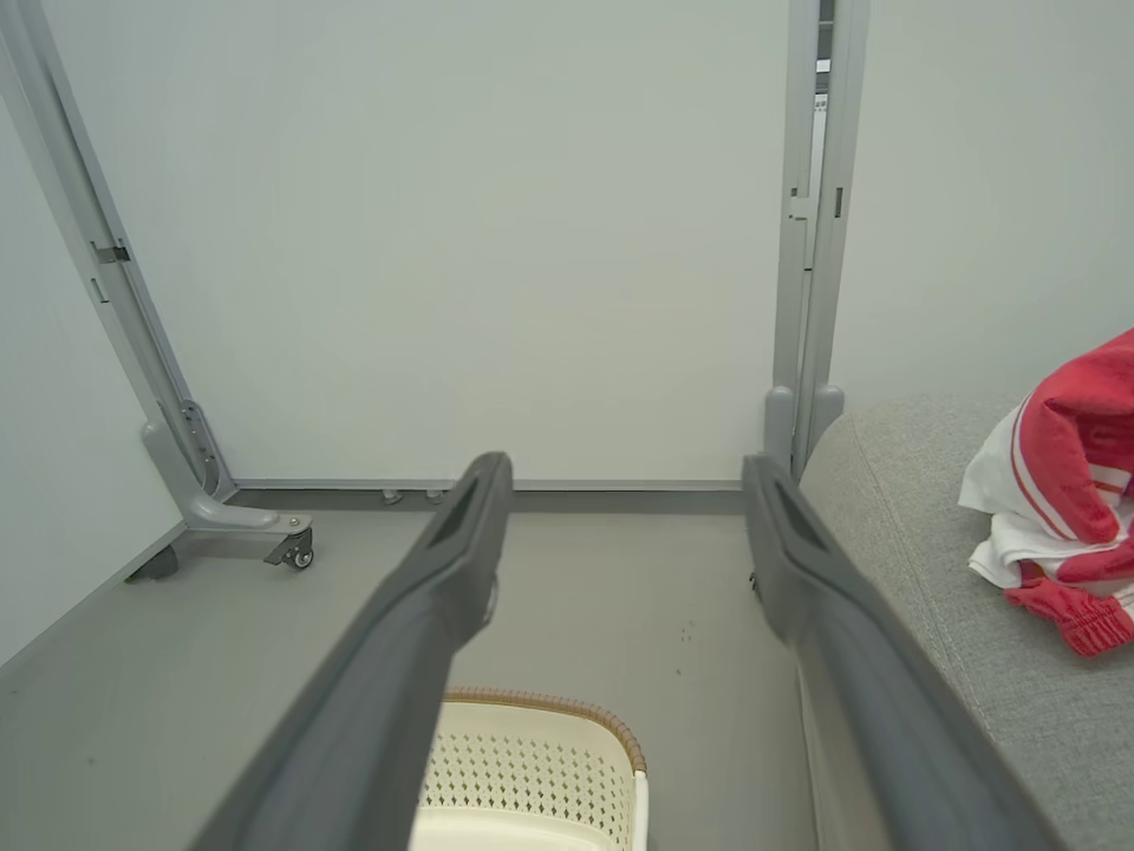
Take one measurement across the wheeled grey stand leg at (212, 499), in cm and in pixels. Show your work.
Real span ≈ 28.1 cm
Endpoints: (155, 463), (311, 562)
Span in pixels = √((311 - 155)² + (562 - 463)²) = 185 px
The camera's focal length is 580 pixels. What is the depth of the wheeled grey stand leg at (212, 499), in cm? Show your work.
Depth = focal length × real span / span in pixels = 580 × 28.1 / 185 = 88.1 cm
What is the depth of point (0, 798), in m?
0.610
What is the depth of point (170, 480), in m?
0.890
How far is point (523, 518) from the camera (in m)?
0.996
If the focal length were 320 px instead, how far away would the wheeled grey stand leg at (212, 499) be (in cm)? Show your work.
Depth = focal length × real span / span in pixels = 320 × 28.1 / 185 = 48.6 cm
